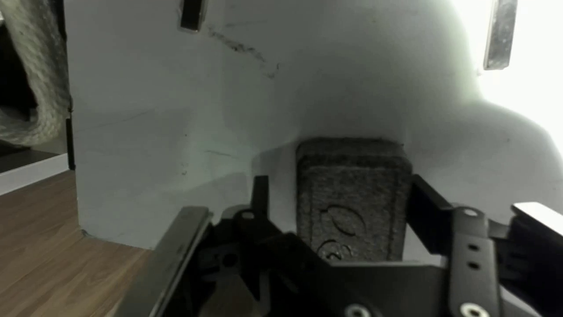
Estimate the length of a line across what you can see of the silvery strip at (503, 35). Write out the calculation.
Real size ≈ 1.1 cm
Edge pixels: (487, 33), (513, 37)
Apparent size = √((513 − 487)² + (37 − 33)²) = 26 px
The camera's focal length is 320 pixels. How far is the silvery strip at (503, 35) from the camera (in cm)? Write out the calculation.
Distance = focal length × real size / apparent size = 320 × 1.1 / 26 = 13.5 cm
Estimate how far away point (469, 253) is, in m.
0.092
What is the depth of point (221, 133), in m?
0.172
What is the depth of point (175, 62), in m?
0.165
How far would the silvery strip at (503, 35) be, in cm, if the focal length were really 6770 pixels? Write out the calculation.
Distance = focal length × real size / apparent size = 6770 × 1.1 / 26 = 286.4 cm
